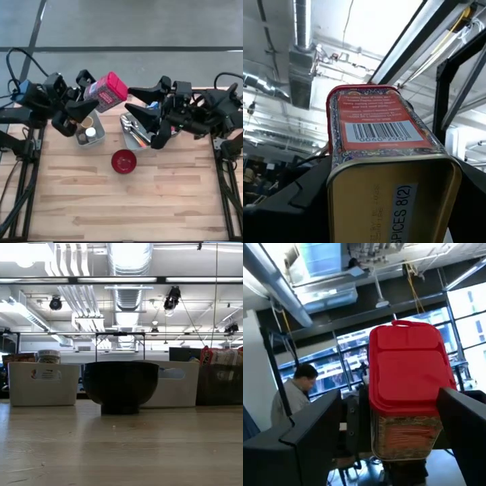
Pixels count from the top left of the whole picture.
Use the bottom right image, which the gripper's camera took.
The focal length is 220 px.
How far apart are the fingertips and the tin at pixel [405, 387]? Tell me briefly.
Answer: The tin at pixel [405, 387] lies roughly 1.4 cm from the fingertips.
